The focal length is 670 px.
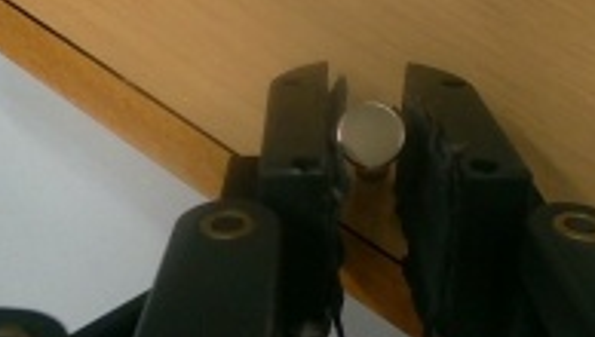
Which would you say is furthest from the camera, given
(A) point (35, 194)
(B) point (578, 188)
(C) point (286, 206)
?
(A) point (35, 194)

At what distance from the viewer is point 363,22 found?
0.107 m

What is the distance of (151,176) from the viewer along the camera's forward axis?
0.139m

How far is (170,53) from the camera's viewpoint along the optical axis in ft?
0.355

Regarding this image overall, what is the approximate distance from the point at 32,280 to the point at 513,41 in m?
0.103

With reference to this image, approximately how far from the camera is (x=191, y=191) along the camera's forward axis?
139 mm

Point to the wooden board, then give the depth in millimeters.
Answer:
(507, 13), 107 millimeters

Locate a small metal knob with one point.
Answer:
[372,136]

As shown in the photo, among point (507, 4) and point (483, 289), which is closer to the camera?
point (483, 289)

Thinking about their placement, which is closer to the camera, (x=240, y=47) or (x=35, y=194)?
(x=240, y=47)

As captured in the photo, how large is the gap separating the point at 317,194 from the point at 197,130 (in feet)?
0.119

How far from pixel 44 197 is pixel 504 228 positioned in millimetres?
99

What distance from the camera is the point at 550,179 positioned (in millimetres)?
104

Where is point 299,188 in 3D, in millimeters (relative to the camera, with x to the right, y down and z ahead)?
(0, 2, 75)

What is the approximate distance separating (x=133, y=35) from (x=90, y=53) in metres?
0.019

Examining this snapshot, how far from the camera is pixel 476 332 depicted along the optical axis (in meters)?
0.079

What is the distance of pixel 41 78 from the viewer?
130 millimetres

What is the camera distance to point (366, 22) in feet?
0.352

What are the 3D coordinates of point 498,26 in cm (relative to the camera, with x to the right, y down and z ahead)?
(3.3, -2.3, 10.7)
